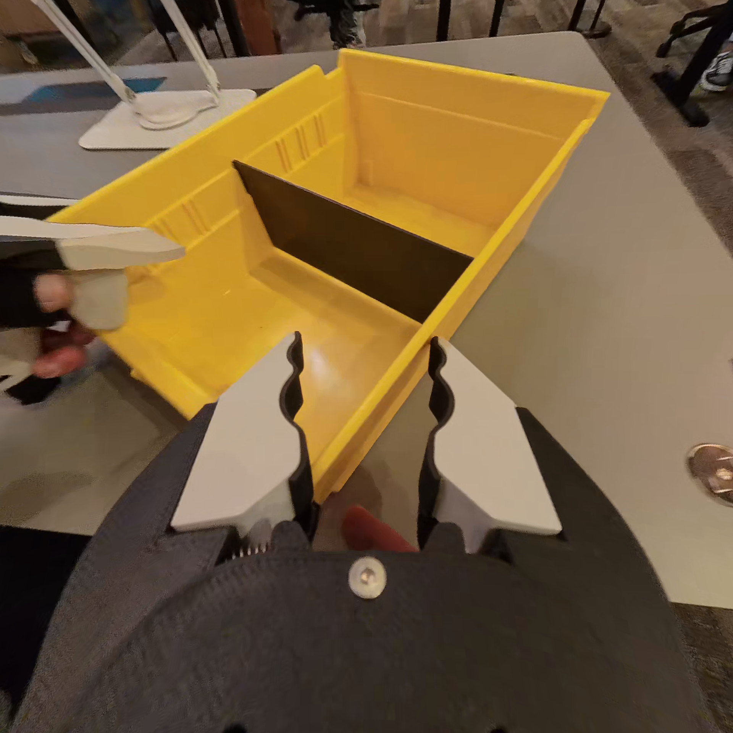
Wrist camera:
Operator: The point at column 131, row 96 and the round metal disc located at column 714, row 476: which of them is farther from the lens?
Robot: the point at column 131, row 96
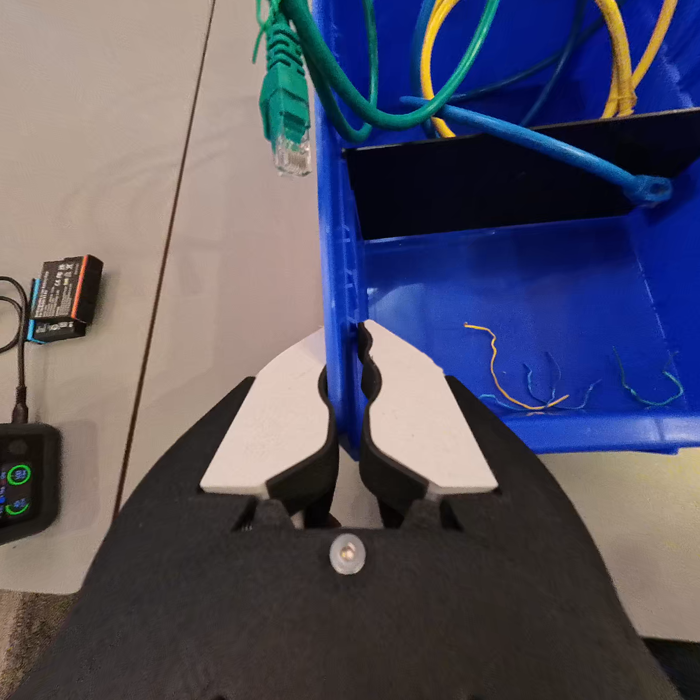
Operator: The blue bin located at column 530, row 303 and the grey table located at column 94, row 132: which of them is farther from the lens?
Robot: the grey table
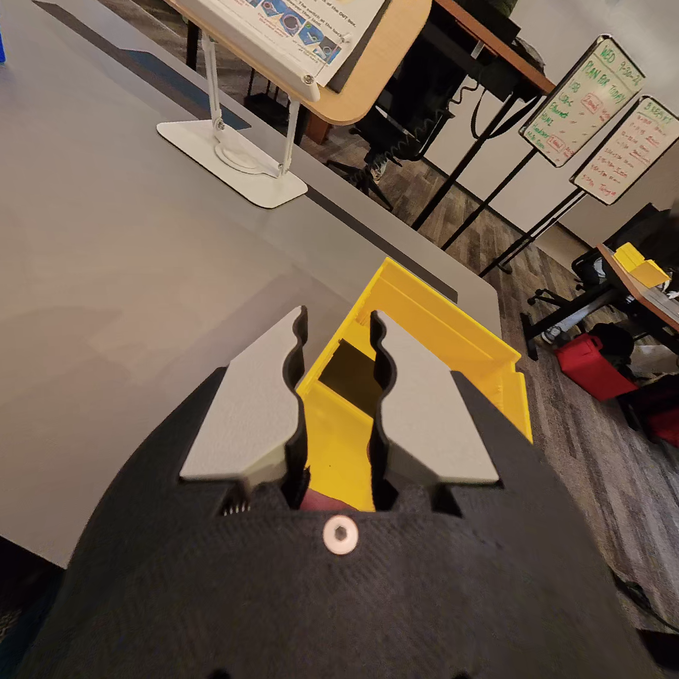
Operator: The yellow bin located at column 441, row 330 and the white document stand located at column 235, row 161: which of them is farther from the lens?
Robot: the white document stand
